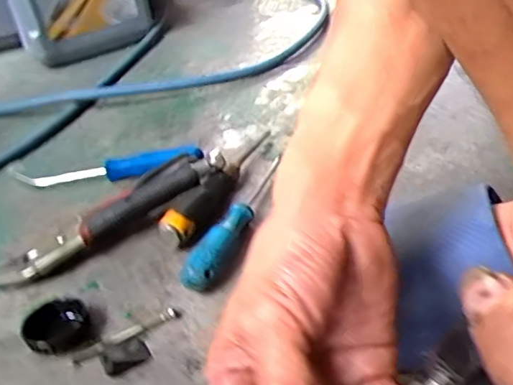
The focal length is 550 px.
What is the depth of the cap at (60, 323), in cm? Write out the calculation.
Edge pixels: (20, 326), (92, 326)
True size across the line of sight ≈ 5.3 cm
Apparent size = 92 - 20 = 72 px
Distance from the camera = focal length · true size / apparent size = 550 · 5.3 / 72 = 40.5 cm
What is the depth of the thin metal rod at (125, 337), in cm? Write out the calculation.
Edge pixels: (70, 363), (177, 310)
True size across the line of sight ≈ 8.7 cm
Apparent size = √((177 - 70)² + (363 - 310)²) = 119 px
Distance from the camera = focal length · true size / apparent size = 550 · 8.7 / 119 = 40.2 cm
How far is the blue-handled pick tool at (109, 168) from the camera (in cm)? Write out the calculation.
Edge pixels: (16, 178), (201, 157)
True size across the line of sight ≈ 19.8 cm
Apparent size = √((201 - 16)² + (178 - 157)²) = 186 px
Distance from the camera = focal length · true size / apparent size = 550 · 19.8 / 186 = 58.5 cm
